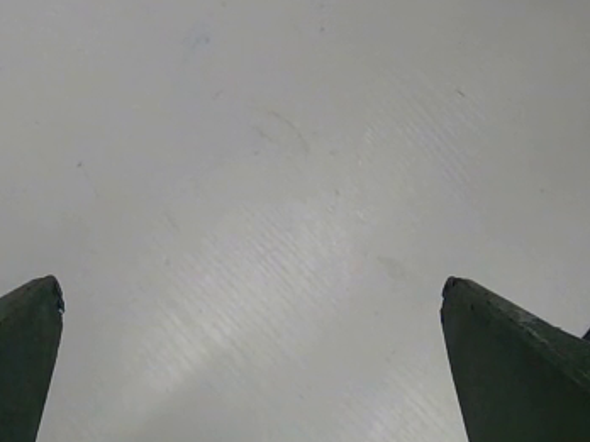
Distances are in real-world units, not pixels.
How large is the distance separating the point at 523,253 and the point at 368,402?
0.142 metres

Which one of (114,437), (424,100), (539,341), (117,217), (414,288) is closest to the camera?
(539,341)

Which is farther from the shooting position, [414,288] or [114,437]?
[414,288]

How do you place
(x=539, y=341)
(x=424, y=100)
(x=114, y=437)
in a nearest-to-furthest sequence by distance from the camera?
(x=539, y=341), (x=114, y=437), (x=424, y=100)

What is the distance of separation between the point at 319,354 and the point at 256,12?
0.219 m

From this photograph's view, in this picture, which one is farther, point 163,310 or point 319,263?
point 319,263

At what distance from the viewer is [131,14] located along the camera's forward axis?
16.01 inches

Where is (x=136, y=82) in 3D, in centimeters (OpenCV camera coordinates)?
(-9.6, -8.4, 39.8)

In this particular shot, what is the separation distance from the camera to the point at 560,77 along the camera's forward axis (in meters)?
0.475

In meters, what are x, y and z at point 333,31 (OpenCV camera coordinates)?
(0.025, -0.125, 0.439)

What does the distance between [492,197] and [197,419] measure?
233mm

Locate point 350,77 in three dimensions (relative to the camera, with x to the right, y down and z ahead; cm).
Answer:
(3.5, -9.4, 43.4)

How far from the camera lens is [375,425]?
1.275 ft

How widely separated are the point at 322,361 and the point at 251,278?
0.208ft

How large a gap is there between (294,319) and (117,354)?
0.102 m

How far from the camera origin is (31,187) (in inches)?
14.53

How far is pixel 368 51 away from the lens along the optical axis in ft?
1.449

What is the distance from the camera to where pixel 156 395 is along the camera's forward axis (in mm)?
362

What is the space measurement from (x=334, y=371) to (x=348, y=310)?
3.7 cm

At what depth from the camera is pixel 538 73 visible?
18.54 inches

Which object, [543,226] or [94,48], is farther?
[543,226]

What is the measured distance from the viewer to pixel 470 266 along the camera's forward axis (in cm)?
42.6

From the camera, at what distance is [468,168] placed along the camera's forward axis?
441 mm
